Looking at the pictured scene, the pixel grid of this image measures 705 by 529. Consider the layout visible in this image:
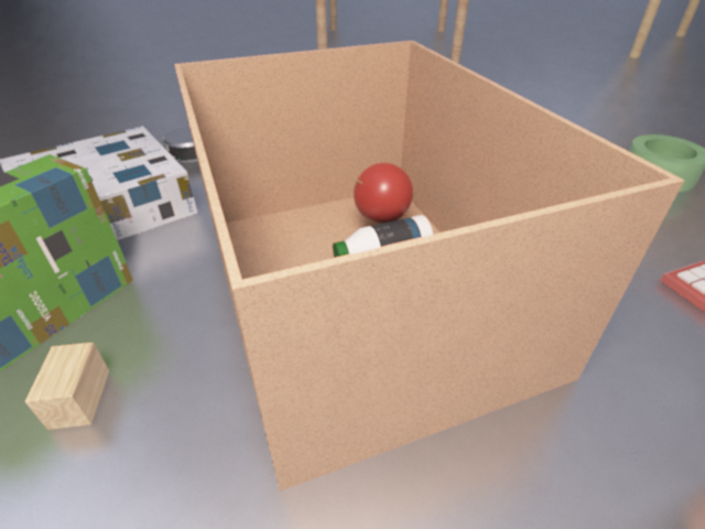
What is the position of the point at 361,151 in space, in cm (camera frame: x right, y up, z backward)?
(1.4, 16.6, -65.3)

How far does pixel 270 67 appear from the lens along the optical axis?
0.537 m

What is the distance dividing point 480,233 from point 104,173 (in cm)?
56.2

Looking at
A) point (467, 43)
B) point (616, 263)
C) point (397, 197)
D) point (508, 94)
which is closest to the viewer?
point (616, 263)

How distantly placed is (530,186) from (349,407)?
274 millimetres

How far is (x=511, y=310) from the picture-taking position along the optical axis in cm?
31.8

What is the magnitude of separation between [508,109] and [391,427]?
0.317 m

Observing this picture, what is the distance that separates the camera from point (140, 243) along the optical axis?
0.611m

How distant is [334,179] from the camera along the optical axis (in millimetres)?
664

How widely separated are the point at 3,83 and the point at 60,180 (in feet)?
3.258

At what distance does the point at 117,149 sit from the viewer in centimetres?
67.6

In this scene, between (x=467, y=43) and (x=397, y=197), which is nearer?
(x=397, y=197)

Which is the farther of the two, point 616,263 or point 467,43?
point 467,43

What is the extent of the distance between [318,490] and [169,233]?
0.423 m

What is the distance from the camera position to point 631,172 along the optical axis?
327mm

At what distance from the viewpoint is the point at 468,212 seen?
54.4 centimetres

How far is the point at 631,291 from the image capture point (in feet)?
1.759

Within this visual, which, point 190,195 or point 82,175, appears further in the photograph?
point 190,195

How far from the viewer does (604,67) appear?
1.233 m

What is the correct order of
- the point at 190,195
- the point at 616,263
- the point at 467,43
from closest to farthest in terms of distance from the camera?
the point at 616,263, the point at 190,195, the point at 467,43

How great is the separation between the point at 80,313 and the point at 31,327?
0.168 ft

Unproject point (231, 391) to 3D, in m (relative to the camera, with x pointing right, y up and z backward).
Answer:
(-0.116, -0.122, -0.428)

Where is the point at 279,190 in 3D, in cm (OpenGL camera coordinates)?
(-10.6, 10.7, -64.2)
